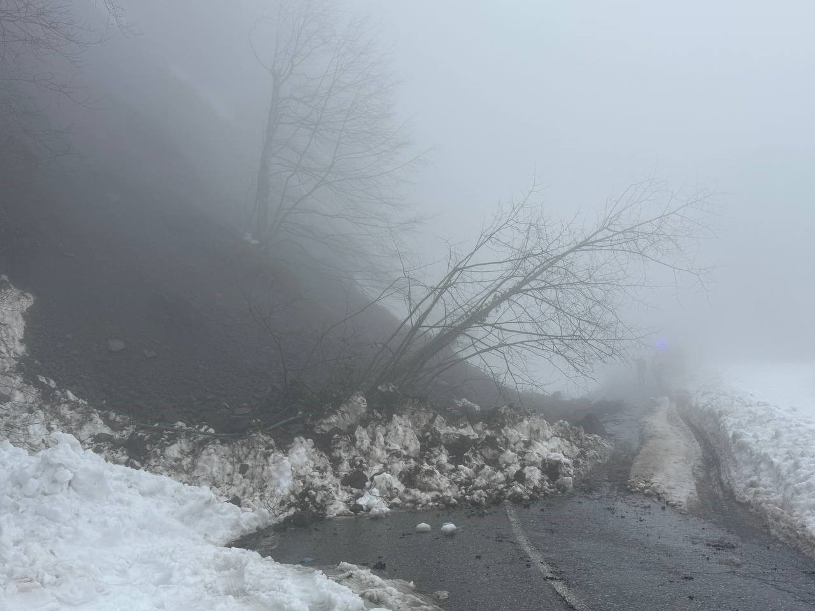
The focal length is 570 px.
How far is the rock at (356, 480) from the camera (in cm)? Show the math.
Edges: (341, 479), (368, 479)
Real span ≈ 35.9 cm
Span in pixels = 368 − 341 = 27 px
Distance from the camera = focal length × real span / span in pixels = 570 × 35.9 / 27 = 757.9 cm
